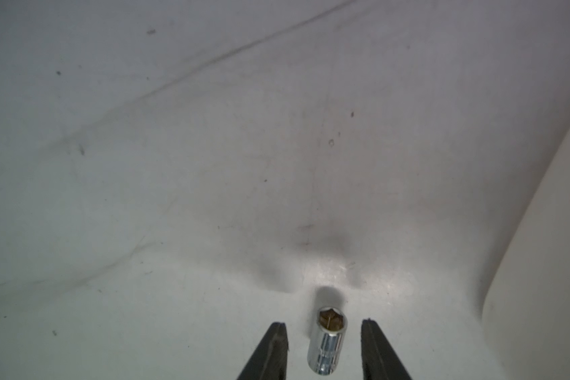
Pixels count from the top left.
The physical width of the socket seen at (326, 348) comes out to 1.6 cm.
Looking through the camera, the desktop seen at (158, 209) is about 9.5 cm away.
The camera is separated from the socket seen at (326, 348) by 10.6 cm.
